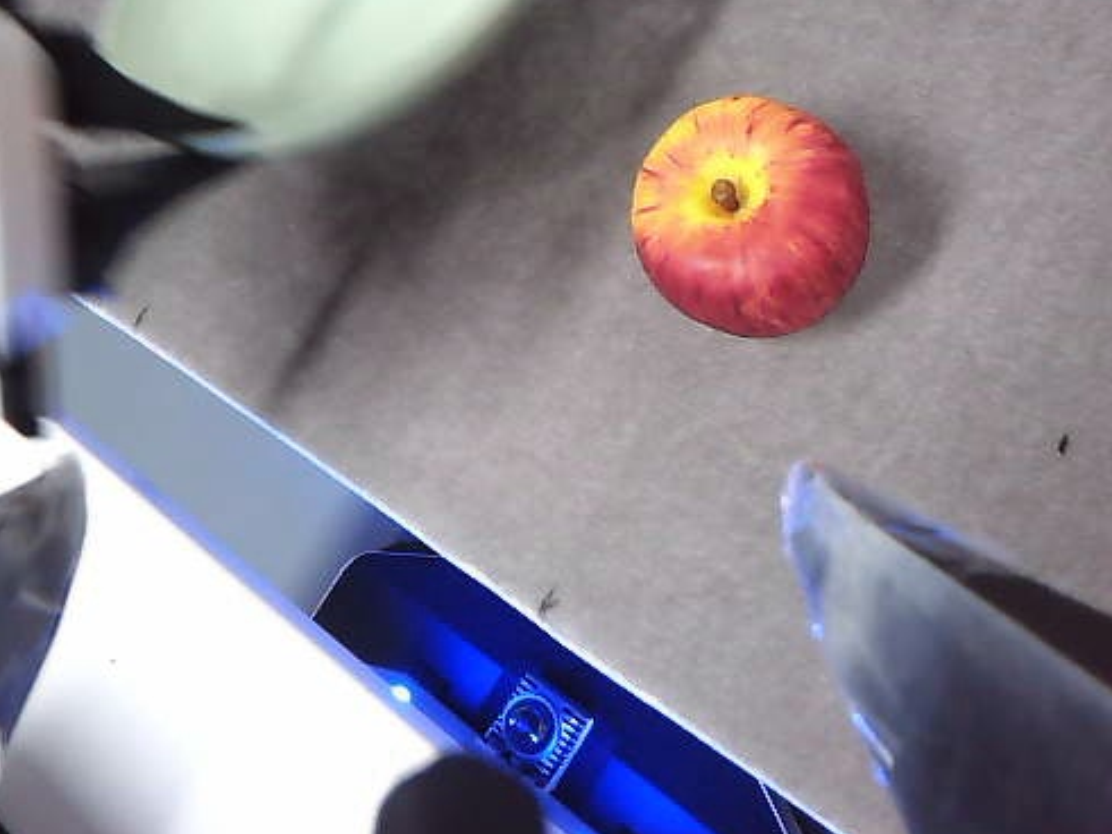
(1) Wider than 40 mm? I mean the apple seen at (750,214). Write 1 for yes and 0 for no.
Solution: 1
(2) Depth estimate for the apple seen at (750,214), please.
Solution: 295 mm.
